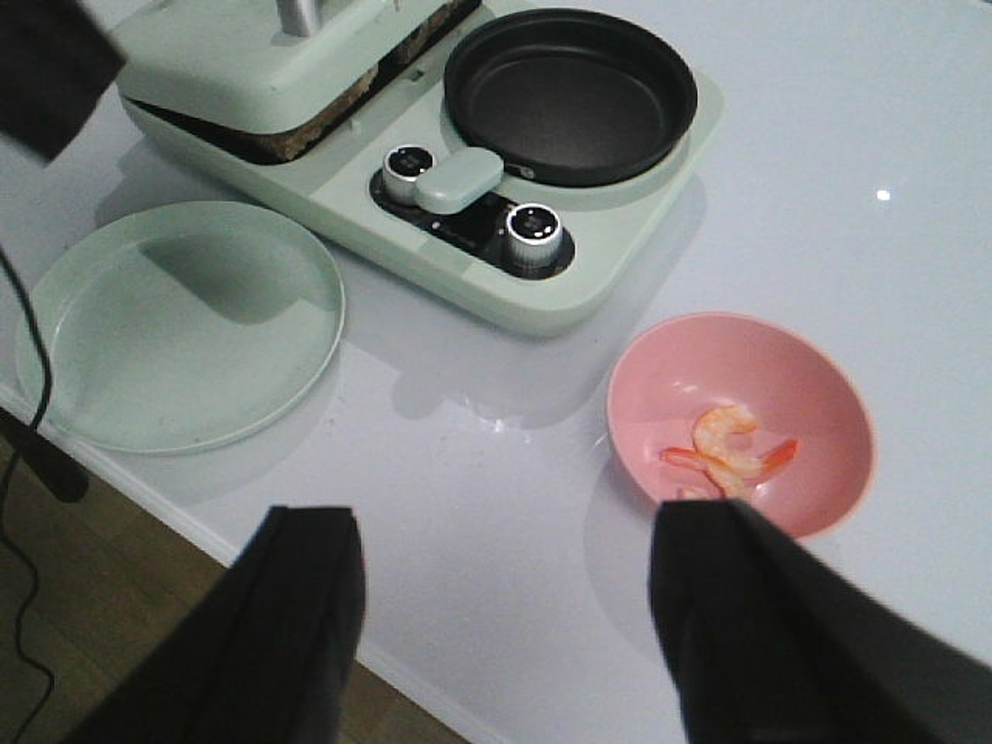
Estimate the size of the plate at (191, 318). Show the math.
Real size ≈ 17.2 cm
Edge pixels: (48, 347), (342, 304)
Apparent size = √((342 − 48)² + (347 − 304)²) = 297 px
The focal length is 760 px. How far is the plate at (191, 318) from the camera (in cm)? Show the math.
Distance = focal length × real size ÷ apparent size = 760 × 17.2 ÷ 297 = 44.0 cm
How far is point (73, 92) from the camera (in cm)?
20.2
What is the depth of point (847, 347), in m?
0.485
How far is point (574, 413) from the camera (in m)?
0.450
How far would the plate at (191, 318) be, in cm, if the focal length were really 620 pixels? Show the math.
Distance = focal length × real size ÷ apparent size = 620 × 17.2 ÷ 297 = 35.9 cm
